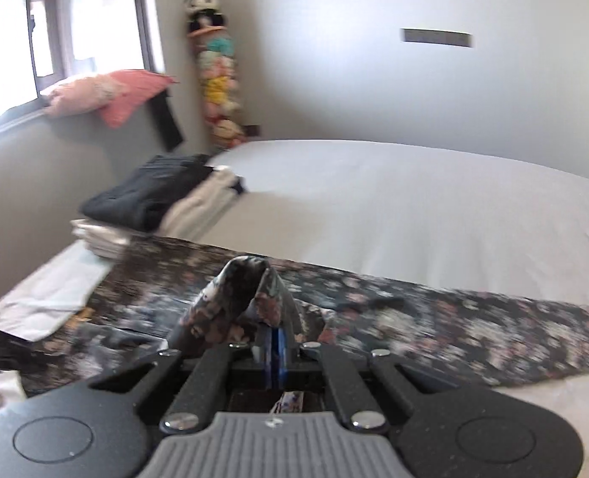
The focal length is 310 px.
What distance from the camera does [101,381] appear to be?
0.064m

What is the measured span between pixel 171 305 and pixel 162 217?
19.7 centimetres

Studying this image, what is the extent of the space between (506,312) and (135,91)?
1799 mm

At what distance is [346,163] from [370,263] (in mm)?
561

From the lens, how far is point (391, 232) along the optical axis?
63.2 cm

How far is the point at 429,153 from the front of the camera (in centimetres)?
109.0

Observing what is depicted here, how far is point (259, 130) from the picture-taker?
236.9cm

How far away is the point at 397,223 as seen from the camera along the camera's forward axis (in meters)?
0.666

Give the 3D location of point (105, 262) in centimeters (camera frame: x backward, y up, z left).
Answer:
(-62.7, -5.0, 42.8)

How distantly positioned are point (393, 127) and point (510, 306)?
181.8cm

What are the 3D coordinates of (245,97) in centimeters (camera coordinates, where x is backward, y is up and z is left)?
(-226.2, 109.5, 36.6)

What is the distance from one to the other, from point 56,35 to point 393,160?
3230 mm

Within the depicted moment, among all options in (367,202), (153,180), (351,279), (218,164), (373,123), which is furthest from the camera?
(373,123)

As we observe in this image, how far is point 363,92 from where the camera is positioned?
193.3 cm

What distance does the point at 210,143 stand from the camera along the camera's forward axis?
234.3 centimetres

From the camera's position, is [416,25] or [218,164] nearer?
[218,164]

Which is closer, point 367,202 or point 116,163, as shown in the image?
point 367,202

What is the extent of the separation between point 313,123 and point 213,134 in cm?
75.2

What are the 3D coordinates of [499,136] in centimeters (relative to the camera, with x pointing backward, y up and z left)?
(-169.8, 68.9, -135.5)

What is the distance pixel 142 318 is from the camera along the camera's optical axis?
17.18 inches

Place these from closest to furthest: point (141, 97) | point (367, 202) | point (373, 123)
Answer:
point (367, 202)
point (141, 97)
point (373, 123)

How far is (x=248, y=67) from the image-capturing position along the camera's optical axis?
212.4 cm

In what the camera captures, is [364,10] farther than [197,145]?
No
